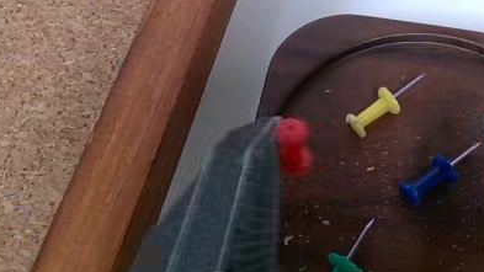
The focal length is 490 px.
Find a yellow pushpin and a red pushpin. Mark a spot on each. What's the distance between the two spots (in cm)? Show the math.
Yellow pushpin: pixel (386, 104), depth ≈ 13.5 cm
Red pushpin: pixel (292, 131), depth ≈ 12.1 cm
Difference across the image ≈ 2.6 cm
Depth difference = 13.5 − 12.1 = 1.4 cm
Distance = √(difference across the image² + depth difference²) = √(2.6² + 1.4²) = 3.0 cm
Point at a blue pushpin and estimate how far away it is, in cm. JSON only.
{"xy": [443, 171], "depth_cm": 12.6}
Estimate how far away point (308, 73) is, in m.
0.133
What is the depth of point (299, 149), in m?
0.124
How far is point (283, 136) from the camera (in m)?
0.117
